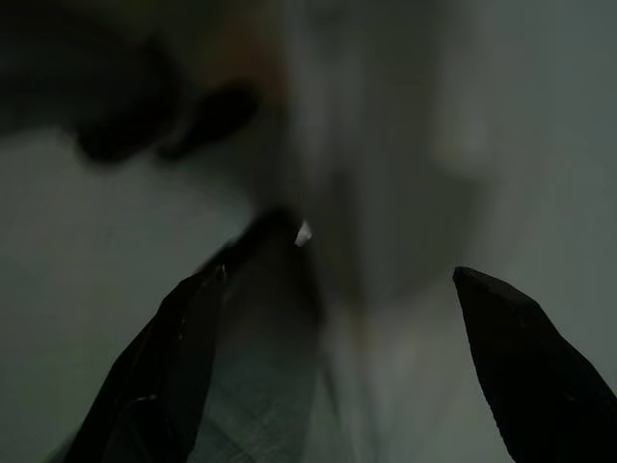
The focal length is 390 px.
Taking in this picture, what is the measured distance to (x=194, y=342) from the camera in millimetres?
85

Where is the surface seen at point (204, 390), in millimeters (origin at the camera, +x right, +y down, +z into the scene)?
(-24, 38, 90)

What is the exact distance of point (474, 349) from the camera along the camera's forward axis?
3.91 inches

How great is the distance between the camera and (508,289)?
0.302ft

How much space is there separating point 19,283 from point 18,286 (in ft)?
0.034

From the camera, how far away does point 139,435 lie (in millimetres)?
68

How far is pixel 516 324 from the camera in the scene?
0.082 metres

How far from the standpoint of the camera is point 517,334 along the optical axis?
0.269 ft

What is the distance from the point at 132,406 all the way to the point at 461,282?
8.6cm

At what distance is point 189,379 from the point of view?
0.081 meters

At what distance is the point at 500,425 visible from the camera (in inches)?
3.41

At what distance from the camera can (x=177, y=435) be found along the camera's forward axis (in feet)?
0.244

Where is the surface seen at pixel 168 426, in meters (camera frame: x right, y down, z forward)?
(-0.026, 0.036, 0.071)

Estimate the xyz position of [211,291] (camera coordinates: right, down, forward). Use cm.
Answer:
(-2.5, 1.6, 10.0)
